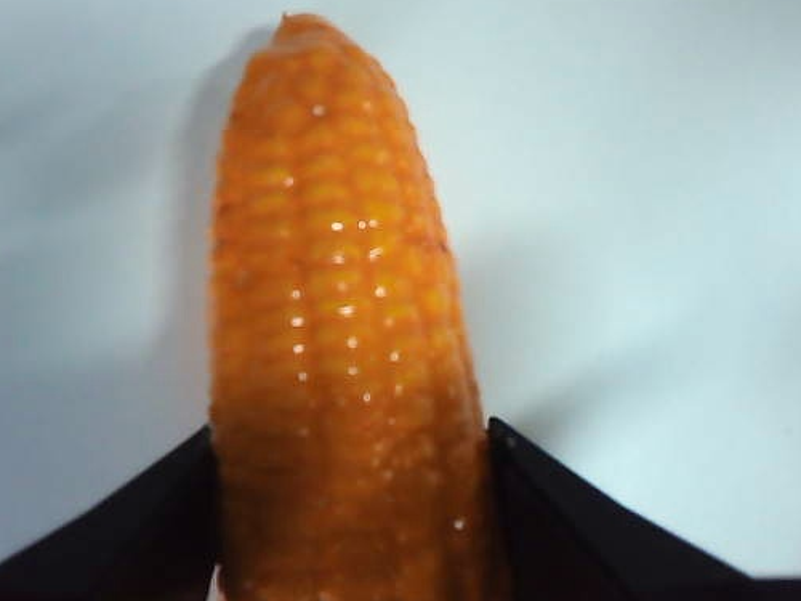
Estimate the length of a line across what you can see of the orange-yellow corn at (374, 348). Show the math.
Real size ≈ 4.1 cm
Edges: (210, 357), (466, 344)
Size in pixels = √((466 − 210)² + (357 − 344)²) = 256 px
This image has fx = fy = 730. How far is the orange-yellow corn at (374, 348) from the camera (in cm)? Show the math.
Distance = focal length × real size / size in pixels = 730 × 4.1 / 256 = 11.7 cm
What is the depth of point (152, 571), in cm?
9.6
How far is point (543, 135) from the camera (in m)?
0.17
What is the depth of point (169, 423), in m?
0.16
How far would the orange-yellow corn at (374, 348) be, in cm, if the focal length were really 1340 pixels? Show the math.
Distance = focal length × real size / size in pixels = 1340 × 4.1 / 256 = 21.5 cm
